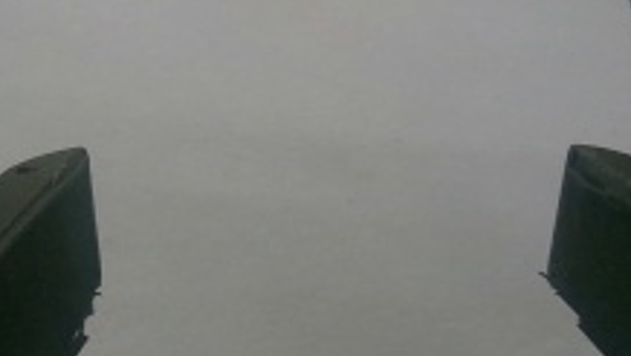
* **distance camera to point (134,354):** 147 millimetres
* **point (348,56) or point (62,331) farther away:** point (348,56)
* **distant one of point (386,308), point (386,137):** point (386,137)
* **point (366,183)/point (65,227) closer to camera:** point (65,227)
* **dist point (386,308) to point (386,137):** 55 millimetres
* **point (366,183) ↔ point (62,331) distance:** 107 millimetres
